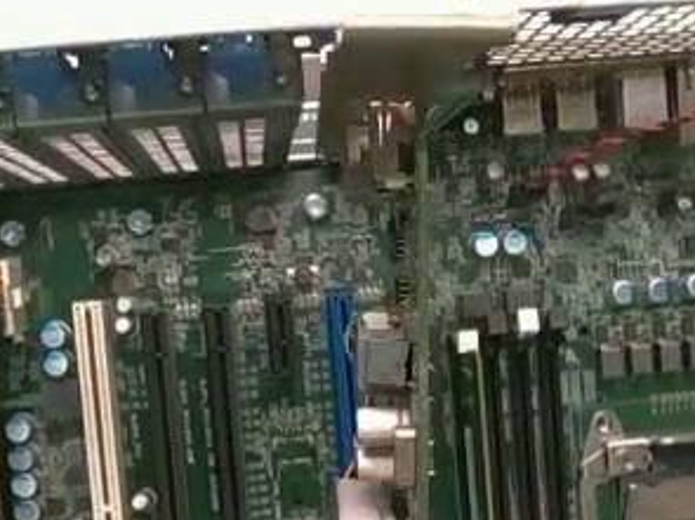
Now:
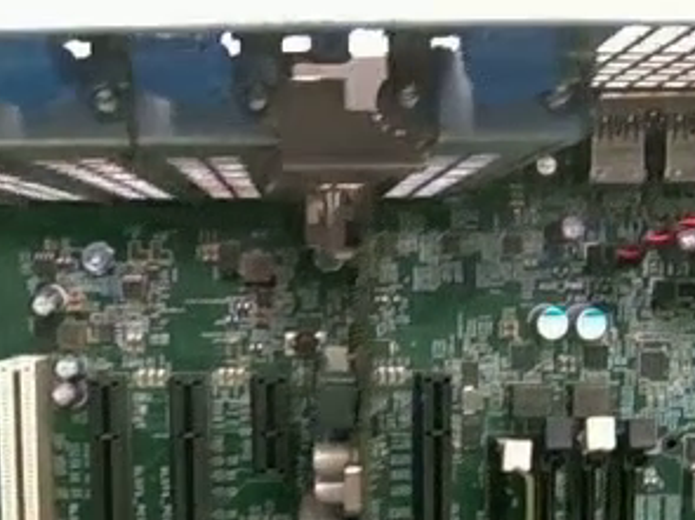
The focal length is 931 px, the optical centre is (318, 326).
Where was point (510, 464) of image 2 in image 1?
[463, 349]
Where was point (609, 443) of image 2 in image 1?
[534, 327]
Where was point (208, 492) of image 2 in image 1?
[237, 395]
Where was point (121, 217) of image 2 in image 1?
[155, 190]
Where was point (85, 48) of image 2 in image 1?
[175, 51]
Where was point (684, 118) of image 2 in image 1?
[568, 84]
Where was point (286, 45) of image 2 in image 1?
[297, 42]
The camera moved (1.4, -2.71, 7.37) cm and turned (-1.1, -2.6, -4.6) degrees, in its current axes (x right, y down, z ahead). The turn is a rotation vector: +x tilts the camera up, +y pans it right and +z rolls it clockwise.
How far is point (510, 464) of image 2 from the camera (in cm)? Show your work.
In image 1: (463, 349)
Lens distortion: small
Without the rotation = (463, 349) rotated by (1.1, 2.6, 4.6) degrees = (505, 345)
Parallax in y = 345 − 464 = -119 px
Pixels from centre = 345 − 326 = 19 px
Depth = (focal length × move down − pixels from centre × move ahead) ÷ parallax = (931 × (-2.71) − 19 × 7.37) ÷ (-119) = (-2523.01 − 140.03) ÷ (-119) = -2663.04 ÷ (-119) = 22.4 cm
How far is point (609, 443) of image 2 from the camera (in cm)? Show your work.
In image 1: (534, 327)
Lens distortion: small
Without the rotation = (534, 327) rotated by (1.1, 2.6, 4.6) degrees = (579, 328)
Parallax in y = 328 − 443 = -115 px
Pixels from centre = 328 − 326 = 2 px
Depth = (focal length × move down − pixels from centre × move ahead) ÷ parallax = (931 × (-2.71) − 2 × 7.37) ÷ (-115) = (-2523.01 − 14.74) ÷ (-115) = -2537.75 ÷ (-115) = 22.1 cm
